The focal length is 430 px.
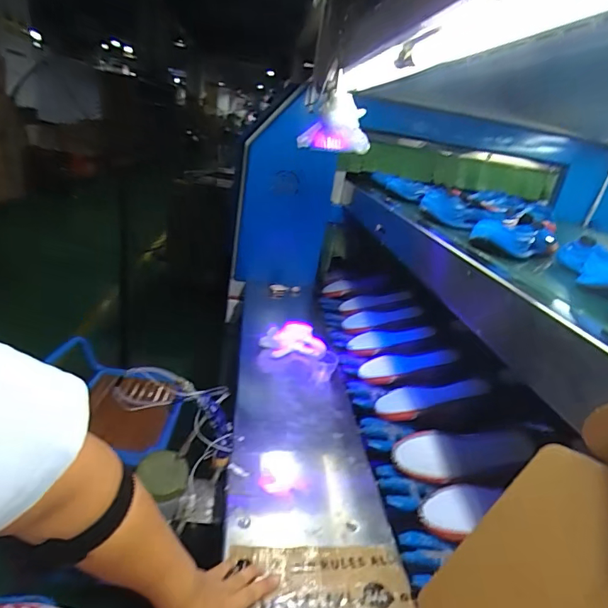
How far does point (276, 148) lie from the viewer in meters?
1.363

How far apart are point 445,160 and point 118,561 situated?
4.833ft

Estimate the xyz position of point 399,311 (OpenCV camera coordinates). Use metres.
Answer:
(0.300, 0.025, 1.365)

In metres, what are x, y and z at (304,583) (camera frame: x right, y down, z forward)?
(0.000, 0.342, 0.531)

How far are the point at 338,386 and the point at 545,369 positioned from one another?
575mm

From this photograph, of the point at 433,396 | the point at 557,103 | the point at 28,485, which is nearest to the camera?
the point at 28,485

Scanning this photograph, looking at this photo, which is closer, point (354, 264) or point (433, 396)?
point (433, 396)

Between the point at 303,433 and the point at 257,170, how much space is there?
3.064 feet

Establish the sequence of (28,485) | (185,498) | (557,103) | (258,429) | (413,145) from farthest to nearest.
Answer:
(413,145) → (557,103) → (258,429) → (185,498) → (28,485)

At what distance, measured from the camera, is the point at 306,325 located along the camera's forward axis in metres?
1.168

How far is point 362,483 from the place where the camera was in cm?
70.8

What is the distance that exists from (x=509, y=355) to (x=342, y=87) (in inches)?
31.36

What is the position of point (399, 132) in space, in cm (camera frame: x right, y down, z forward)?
(29.7, -53.4, 135.0)

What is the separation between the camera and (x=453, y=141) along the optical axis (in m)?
1.418

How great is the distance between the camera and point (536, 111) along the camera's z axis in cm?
125.5

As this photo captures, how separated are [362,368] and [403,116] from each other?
29.55 inches

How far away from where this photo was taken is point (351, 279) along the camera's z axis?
1662 mm

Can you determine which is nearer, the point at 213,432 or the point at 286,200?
the point at 213,432

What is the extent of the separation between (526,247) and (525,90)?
0.712 meters

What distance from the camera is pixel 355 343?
1.210 meters

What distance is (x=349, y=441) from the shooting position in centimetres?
80.8

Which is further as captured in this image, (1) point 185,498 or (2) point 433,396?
(2) point 433,396

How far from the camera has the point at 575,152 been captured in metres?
1.415
